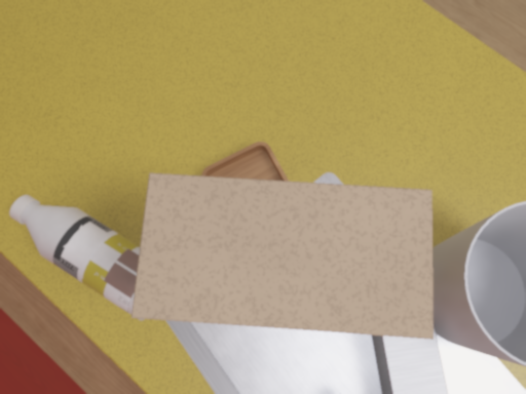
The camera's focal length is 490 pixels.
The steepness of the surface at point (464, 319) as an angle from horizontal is 88 degrees.
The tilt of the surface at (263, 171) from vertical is 90 degrees.
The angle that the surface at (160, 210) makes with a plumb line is 90 degrees.
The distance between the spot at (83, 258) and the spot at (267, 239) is 27 centimetres.
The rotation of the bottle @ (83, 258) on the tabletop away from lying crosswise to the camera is 31 degrees.
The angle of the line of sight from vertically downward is 13 degrees.
